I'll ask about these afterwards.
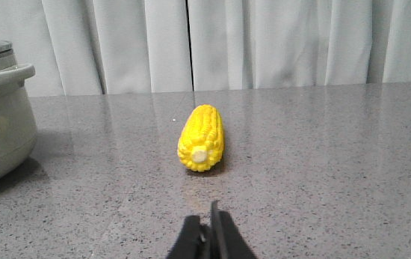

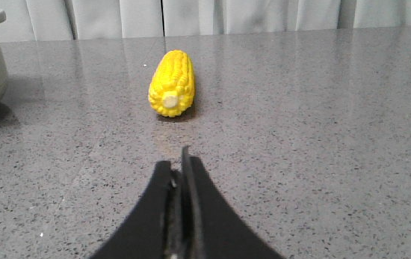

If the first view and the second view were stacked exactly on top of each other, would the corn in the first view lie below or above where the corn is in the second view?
Below.
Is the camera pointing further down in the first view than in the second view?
No.
